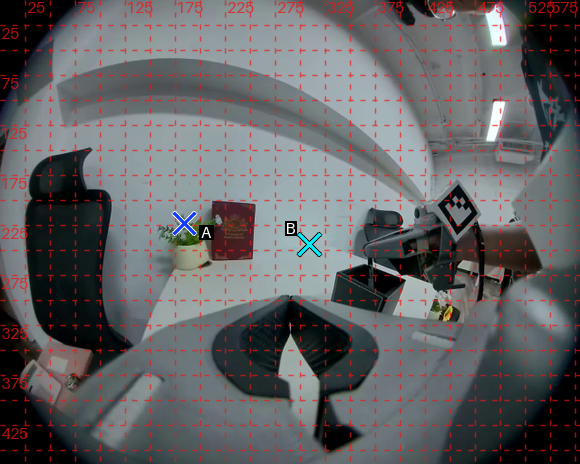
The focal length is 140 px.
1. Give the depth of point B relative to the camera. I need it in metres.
0.783 m
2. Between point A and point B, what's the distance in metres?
0.618 m
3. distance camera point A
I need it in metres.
0.392 m
